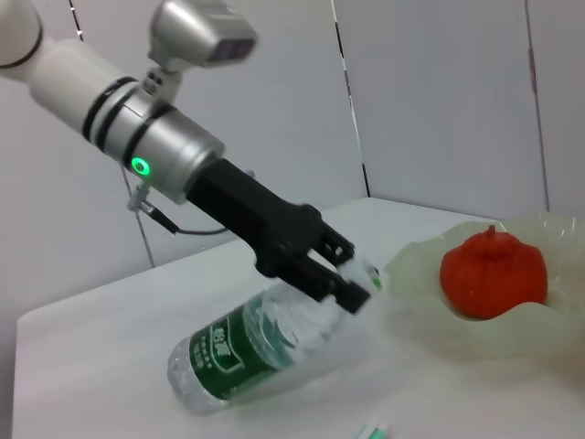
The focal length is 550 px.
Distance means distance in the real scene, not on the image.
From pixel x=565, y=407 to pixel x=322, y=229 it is 7.6 inches.
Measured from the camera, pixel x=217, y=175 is 14.5 inches away.
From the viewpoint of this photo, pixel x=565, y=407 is 14.0 inches away.
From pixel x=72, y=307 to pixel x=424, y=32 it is 23.4 inches.
